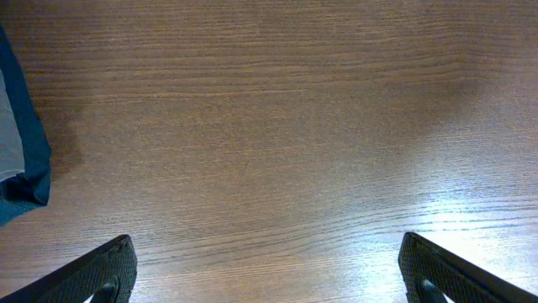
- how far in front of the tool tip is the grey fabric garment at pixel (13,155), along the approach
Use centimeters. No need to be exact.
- ~10 centimeters
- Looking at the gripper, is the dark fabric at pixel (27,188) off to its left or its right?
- Left
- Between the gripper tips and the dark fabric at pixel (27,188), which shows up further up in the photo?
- The dark fabric at pixel (27,188)
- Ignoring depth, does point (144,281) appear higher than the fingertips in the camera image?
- No
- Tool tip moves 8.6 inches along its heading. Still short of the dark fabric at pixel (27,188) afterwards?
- No
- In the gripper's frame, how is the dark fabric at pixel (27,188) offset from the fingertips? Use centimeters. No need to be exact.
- Left 19 centimeters / down 5 centimeters / forward 11 centimeters
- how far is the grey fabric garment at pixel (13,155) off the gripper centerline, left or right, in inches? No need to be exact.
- Left 7 inches
